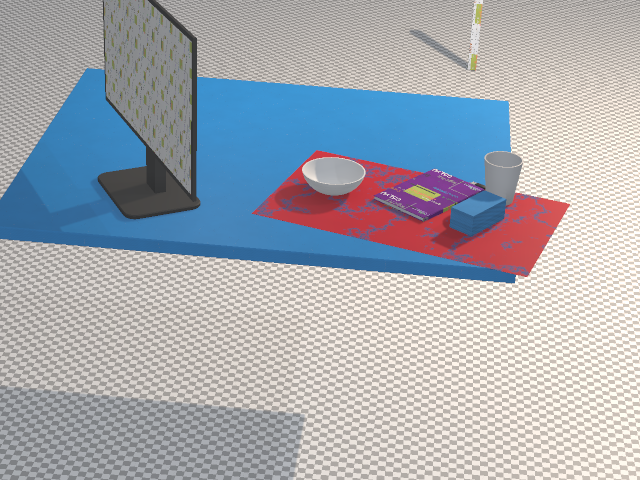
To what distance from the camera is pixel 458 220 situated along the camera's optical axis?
9.865 ft

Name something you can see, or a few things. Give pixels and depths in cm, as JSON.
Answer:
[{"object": "monitor", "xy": [152, 106], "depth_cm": 296.9}, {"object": "book", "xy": [427, 194], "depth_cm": 314.0}]

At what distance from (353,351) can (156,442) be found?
2.142 feet

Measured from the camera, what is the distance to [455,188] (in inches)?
124.91

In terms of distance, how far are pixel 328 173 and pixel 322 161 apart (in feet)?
0.097

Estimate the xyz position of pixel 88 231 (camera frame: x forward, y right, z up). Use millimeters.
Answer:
(2943, -471, 17)

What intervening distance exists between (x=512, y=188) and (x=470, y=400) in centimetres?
78.7

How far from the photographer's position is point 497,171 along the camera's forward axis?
3082 mm

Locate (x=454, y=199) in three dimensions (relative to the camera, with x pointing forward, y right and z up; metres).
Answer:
(3.125, 0.290, 0.087)

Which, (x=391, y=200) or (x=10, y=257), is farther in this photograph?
(x=10, y=257)

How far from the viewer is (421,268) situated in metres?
2.894

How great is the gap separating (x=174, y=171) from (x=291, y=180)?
1.195ft

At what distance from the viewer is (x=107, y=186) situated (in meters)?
3.105

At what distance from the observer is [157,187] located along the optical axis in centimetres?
308.1

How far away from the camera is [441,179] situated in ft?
10.531

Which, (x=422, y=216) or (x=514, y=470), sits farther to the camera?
(x=514, y=470)

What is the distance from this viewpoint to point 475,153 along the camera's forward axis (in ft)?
11.035

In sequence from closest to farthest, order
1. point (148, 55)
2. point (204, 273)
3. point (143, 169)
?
point (148, 55) < point (143, 169) < point (204, 273)
